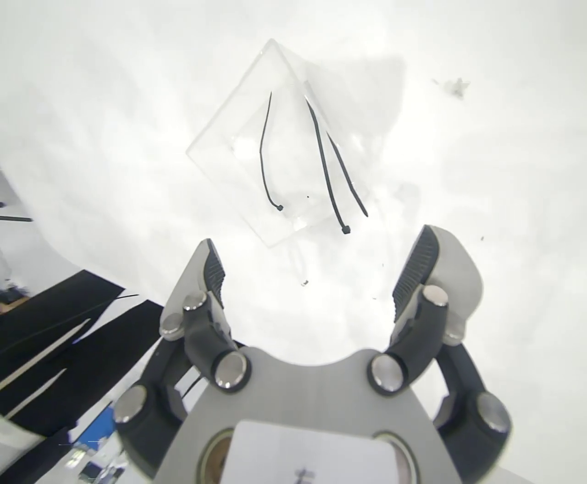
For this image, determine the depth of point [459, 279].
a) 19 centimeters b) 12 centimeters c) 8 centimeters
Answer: c) 8 centimeters
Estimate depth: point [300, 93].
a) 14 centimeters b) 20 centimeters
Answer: a) 14 centimeters
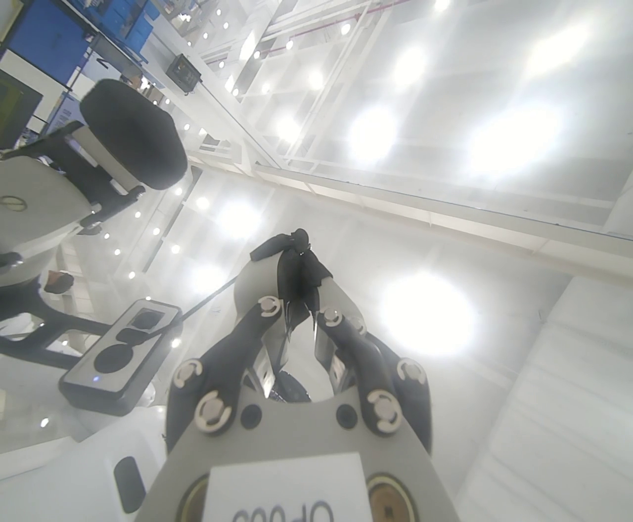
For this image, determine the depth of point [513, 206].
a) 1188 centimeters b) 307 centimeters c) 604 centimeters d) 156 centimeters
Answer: b) 307 centimeters
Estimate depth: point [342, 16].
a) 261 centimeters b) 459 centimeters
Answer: b) 459 centimeters
